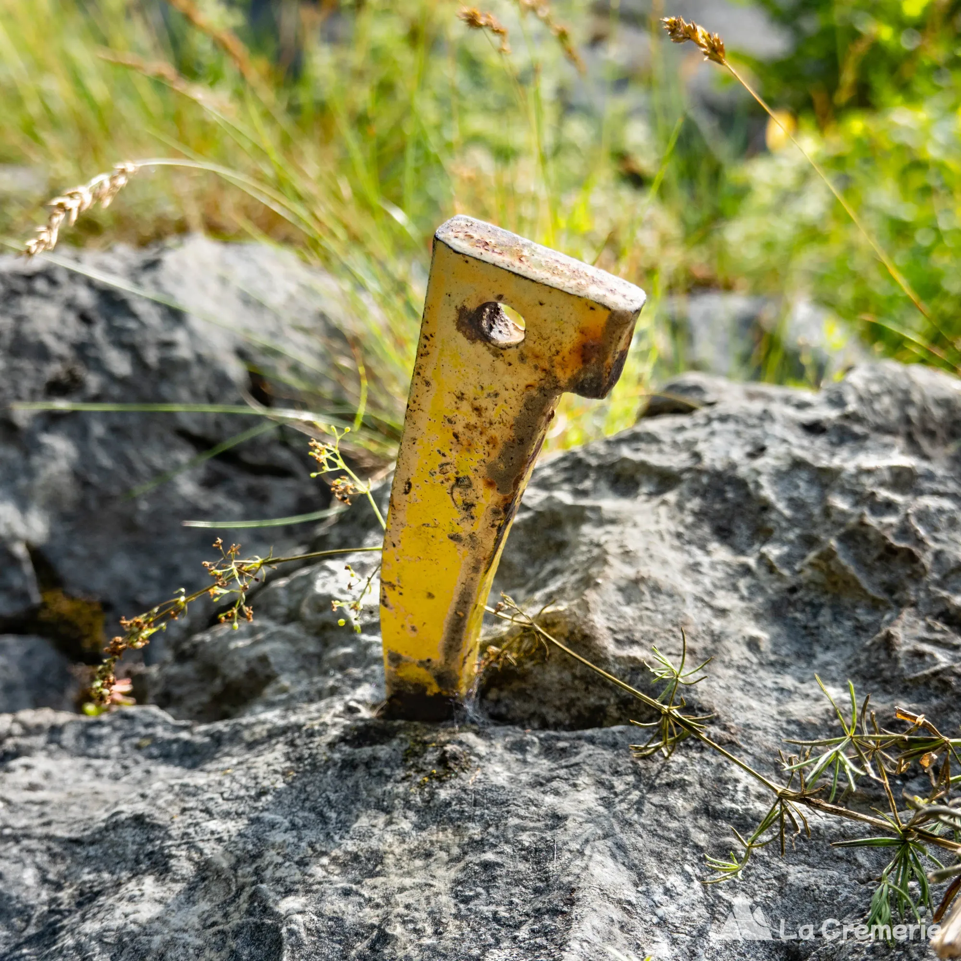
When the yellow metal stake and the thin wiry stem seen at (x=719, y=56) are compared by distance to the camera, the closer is the yellow metal stake.
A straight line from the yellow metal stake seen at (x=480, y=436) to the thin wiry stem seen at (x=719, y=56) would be 5.5 inches long.
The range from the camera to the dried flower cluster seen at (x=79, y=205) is 13.7 inches.
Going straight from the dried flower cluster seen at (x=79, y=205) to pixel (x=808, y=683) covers 9.4 inches.
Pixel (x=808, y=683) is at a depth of 14.1 inches.
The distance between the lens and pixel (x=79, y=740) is 16.2 inches.
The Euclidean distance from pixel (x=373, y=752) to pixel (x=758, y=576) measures 4.9 inches.
